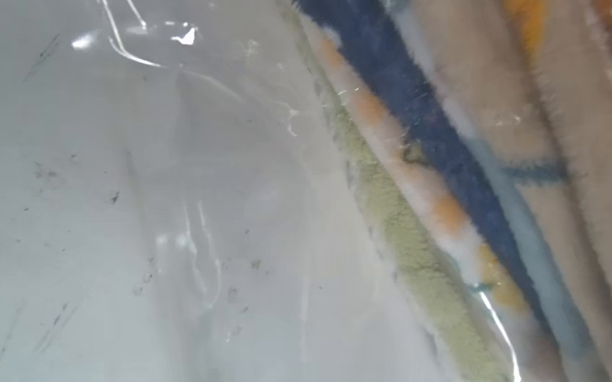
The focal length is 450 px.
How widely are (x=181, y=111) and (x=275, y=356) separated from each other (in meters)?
0.102

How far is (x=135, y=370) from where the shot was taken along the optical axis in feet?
0.558

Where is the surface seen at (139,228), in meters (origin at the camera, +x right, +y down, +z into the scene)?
(-0.061, 0.013, 0.169)

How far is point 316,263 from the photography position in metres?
0.203

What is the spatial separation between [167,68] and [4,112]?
55 mm

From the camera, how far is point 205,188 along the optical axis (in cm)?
18.0

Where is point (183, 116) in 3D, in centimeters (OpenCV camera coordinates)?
(-4.8, -2.8, 17.5)

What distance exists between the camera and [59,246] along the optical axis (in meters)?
0.158

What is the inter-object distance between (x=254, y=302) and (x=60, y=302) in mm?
71

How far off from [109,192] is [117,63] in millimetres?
44

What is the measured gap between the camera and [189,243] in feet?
0.583

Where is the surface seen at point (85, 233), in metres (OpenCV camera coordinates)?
(-0.077, 0.013, 0.161)

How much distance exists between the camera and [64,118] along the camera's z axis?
0.157 metres

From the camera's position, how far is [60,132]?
15.7cm

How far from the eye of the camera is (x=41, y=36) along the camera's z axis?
15.3cm

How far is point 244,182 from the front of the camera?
187 millimetres

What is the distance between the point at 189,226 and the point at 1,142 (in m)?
0.068
